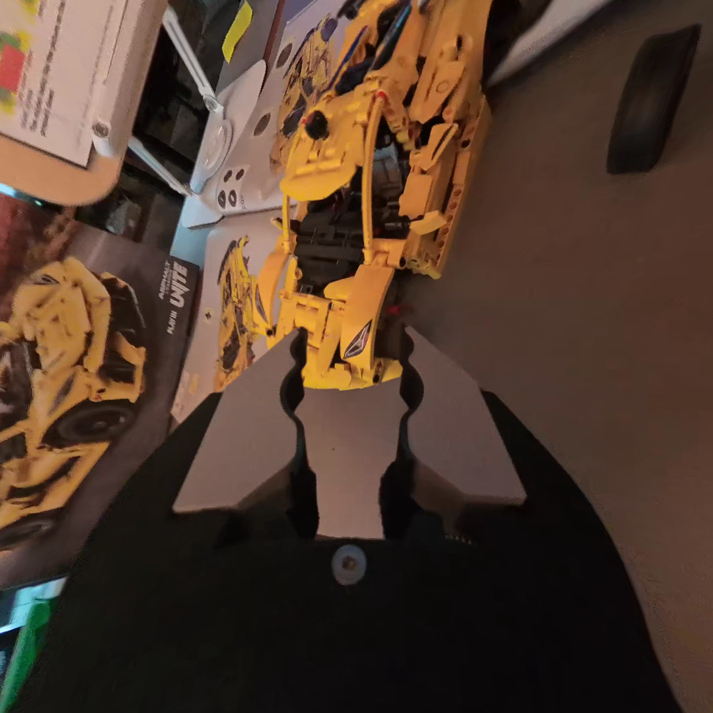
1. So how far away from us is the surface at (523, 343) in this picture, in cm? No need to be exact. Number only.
15
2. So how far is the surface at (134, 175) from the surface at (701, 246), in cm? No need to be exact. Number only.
210
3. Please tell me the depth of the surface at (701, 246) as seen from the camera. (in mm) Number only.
117
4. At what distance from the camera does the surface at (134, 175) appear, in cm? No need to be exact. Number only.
153
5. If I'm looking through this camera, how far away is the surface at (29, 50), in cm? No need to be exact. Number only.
27
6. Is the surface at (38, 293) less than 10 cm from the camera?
No
